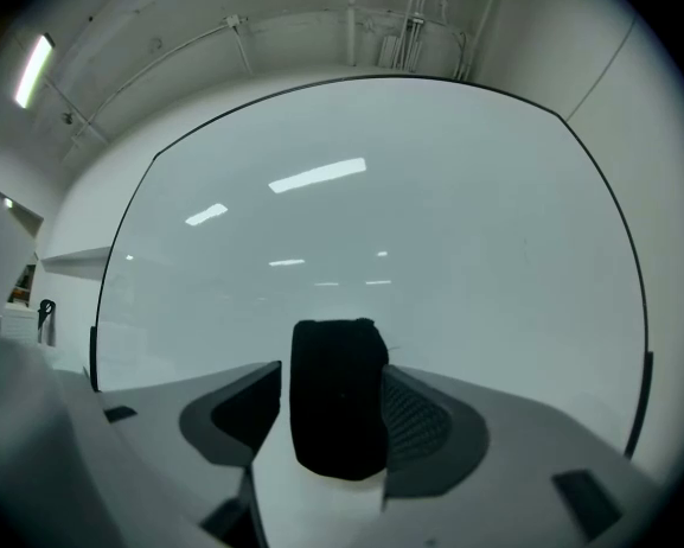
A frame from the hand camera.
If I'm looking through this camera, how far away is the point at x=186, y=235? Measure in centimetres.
19.8 cm.
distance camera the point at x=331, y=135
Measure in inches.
8.1 in.
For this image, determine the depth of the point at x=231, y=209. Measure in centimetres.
19.4 cm.
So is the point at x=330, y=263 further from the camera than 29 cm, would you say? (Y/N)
N.
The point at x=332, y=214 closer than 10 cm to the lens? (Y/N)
N.
